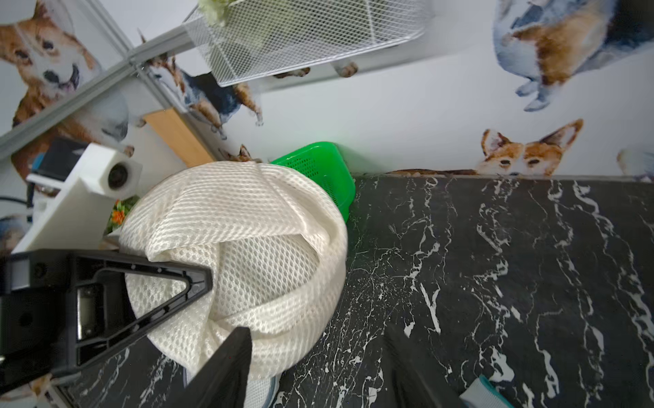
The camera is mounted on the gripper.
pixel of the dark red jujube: not in this picture
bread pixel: bread not found
